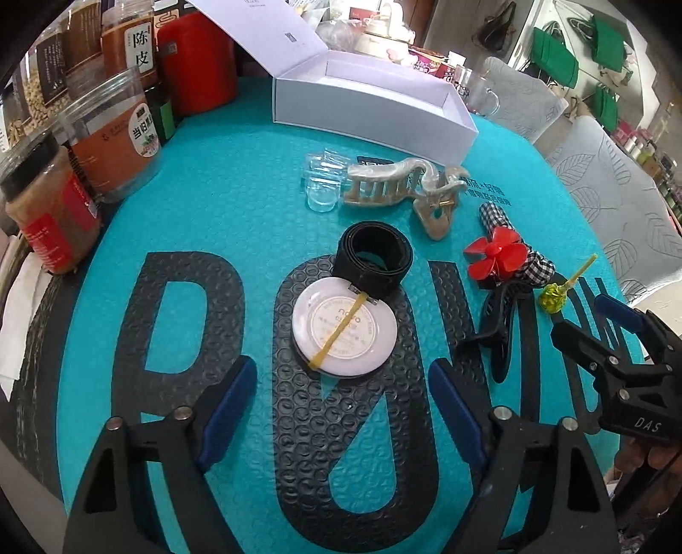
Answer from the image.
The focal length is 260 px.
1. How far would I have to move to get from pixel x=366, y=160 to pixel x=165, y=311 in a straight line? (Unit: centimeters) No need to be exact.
21
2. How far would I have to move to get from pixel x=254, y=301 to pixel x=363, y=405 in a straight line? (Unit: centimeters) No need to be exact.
8
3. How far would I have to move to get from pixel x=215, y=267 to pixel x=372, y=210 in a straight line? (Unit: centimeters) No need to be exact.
12
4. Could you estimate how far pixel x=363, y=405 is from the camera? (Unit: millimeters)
123
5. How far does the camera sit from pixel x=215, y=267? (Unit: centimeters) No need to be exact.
15
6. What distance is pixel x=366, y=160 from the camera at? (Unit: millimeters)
232
